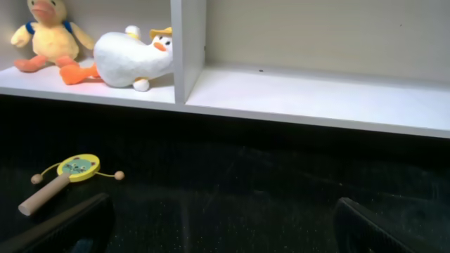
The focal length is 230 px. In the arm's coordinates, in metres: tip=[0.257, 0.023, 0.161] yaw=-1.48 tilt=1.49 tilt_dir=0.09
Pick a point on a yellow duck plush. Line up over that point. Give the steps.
Yellow duck plush: at (52, 31)
Spot straight below the gripper: below the image
Error right in the image ≈ -0.289 m
Error up in the image ≈ 0.331 m
Image right, in the arm's axes = (cos(yaw), sin(yaw)) = (cos(-1.48), sin(-1.48)) = (0.091, -0.996)
Image up, in the arm's axes = (-sin(yaw), cos(yaw)) = (0.996, 0.091)
Move = error right × image right + error up × image up = -0.289 × (0.091, -0.996) + 0.331 × (0.996, 0.091) = (0.303, 0.318) m
Goal = tip + move = (0.257, 0.023) + (0.303, 0.318) = (0.560, 0.341) m
Distance to move = √(0.303² + 0.318²) = 0.439 m
Lined up to begin with (within 0.02 m)? 0.439 ≥ 0.02, so no
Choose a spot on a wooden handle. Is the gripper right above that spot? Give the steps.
Wooden handle: at (36, 200)
Spot straight below the gripper: below the image
Error right in the image ≈ -0.206 m
Error up in the image ≈ 0.100 m
Image right, in the arm's axes = (cos(yaw), sin(yaw)) = (cos(-1.48), sin(-1.48)) = (0.091, -0.996)
Image up, in the arm's axes = (-sin(yaw), cos(yaw)) = (0.996, 0.091)
Move = error right × image right + error up × image up = -0.206 × (0.091, -0.996) + 0.100 × (0.996, 0.091) = (0.081, 0.214) m
Goal = tip + move = (0.257, 0.023) + (0.081, 0.214) = (0.338, 0.237) m
Distance to move = √(0.081² + 0.214²) = 0.229 m
Lined up (within 0.02 m)? 0.229 ≥ 0.02, so no
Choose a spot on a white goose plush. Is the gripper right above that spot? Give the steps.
White goose plush: at (131, 62)
Spot straight below the gripper: below the image
Error right in the image ≈ -0.133 m
Error up in the image ≈ 0.250 m
Image right, in the arm's axes = (cos(yaw), sin(yaw)) = (cos(-1.48), sin(-1.48)) = (0.091, -0.996)
Image up, in the arm's axes = (-sin(yaw), cos(yaw)) = (0.996, 0.091)
Move = error right × image right + error up × image up = -0.133 × (0.091, -0.996) + 0.250 × (0.996, 0.091) = (0.237, 0.155) m
Goal = tip + move = (0.257, 0.023) + (0.237, 0.155) = (0.494, 0.178) m
Distance to move = √(0.237² + 0.155²) = 0.283 m
Lined up (within 0.02 m)? 0.283 ≥ 0.02, so no
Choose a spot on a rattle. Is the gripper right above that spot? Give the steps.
Rattle: at (79, 168)
Spot straight below the gripper: below the image
Error right in the image ≈ -0.191 m
Error up in the image ≈ 0.157 m
Image right, in the arm's axes = (cos(yaw), sin(yaw)) = (cos(-1.48), sin(-1.48)) = (0.091, -0.996)
Image up, in the arm's axes = (-sin(yaw), cos(yaw)) = (0.996, 0.091)
Move = error right × image right + error up × image up = -0.191 × (0.091, -0.996) + 0.157 × (0.996, 0.091) = (0.139, 0.205) m
Goal = tip + move = (0.257, 0.023) + (0.139, 0.205) = (0.396, 0.228) m
Distance to move = √(0.139² + 0.205²) = 0.248 m
Lined up (within 0.02 m)? 0.248 ≥ 0.02, so no
